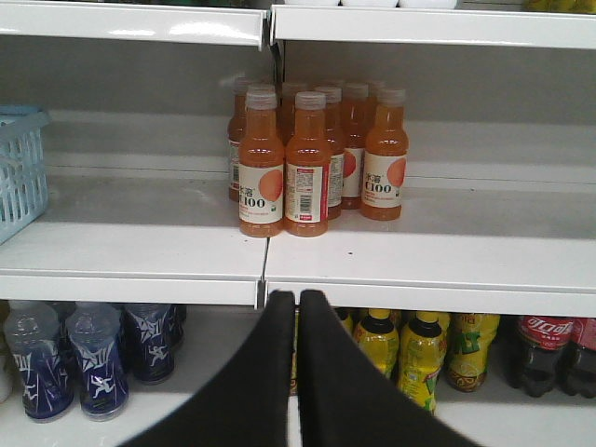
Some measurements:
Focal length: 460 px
Quick one: depth of pixel column 277, row 55? Report lengths in centimeters. A rough figure will do.
around 76 cm
Q: distance between pixel column 548, row 334 and pixel column 321, row 260? Report lengths in centimeters. A rough figure will do.
around 41 cm
So how far away from us is pixel column 388, row 289 in this picture? Report lengths in centimeters. A rough figure will do.
around 54 cm
